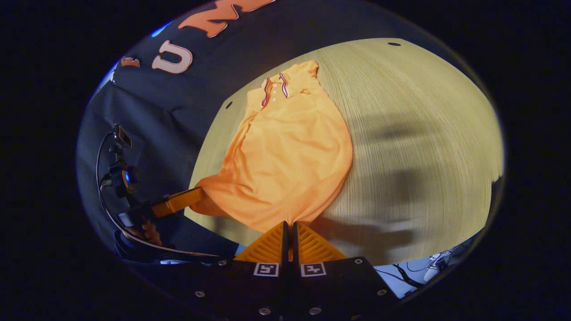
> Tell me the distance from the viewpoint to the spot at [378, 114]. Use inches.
6.8
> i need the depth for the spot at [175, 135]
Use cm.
77.5
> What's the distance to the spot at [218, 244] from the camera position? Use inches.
33.2
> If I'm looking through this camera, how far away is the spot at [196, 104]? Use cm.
72.0
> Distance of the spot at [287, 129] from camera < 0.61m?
Yes.
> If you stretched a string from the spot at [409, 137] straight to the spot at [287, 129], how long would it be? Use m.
0.195
